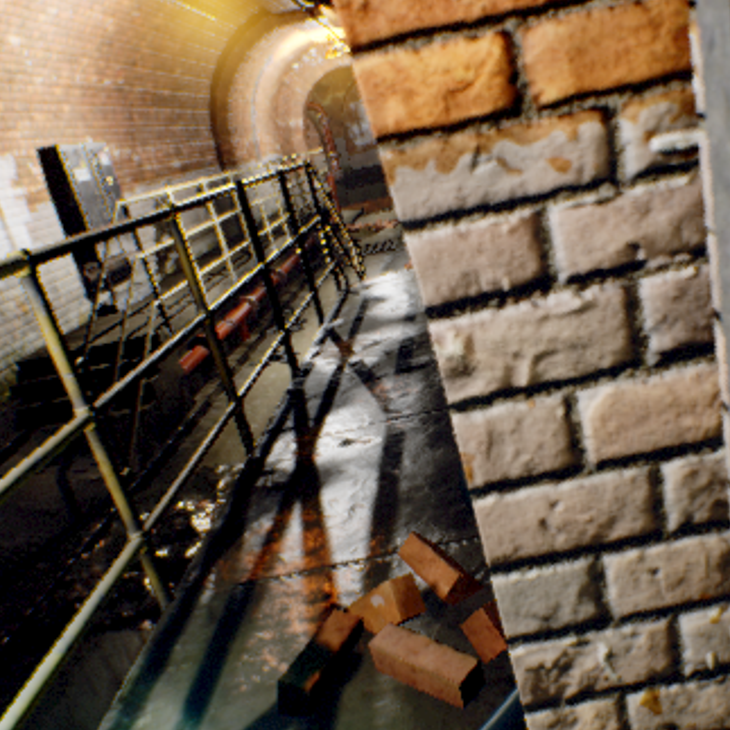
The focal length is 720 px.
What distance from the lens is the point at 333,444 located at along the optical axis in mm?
3617

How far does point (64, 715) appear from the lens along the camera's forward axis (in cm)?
382

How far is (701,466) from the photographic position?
0.68m

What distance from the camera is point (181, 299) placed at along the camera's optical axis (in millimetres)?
9075

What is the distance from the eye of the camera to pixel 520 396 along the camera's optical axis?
2.23ft

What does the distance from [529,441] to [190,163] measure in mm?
13798

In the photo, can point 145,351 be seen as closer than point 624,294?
No

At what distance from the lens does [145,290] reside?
10.0m

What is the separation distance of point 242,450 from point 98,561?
5.62ft

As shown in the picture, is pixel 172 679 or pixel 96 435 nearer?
pixel 172 679

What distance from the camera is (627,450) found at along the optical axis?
686 mm

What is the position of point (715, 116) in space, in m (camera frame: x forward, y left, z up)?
(0.48, -0.25, 0.18)

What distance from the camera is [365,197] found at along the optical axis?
111 feet

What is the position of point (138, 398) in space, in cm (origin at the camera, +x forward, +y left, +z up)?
(671, 191, -31)

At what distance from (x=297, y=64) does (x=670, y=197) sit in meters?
21.4

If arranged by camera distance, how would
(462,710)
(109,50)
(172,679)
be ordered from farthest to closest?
(109,50)
(172,679)
(462,710)

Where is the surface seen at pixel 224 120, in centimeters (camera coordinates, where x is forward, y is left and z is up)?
(1541, 269, 489)

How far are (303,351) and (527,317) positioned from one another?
878 cm

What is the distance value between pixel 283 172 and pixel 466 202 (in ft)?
17.8

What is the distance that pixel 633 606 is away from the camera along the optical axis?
2.43ft

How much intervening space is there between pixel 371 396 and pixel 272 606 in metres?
1.84

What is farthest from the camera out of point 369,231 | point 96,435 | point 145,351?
point 369,231

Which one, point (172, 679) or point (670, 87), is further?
point (172, 679)
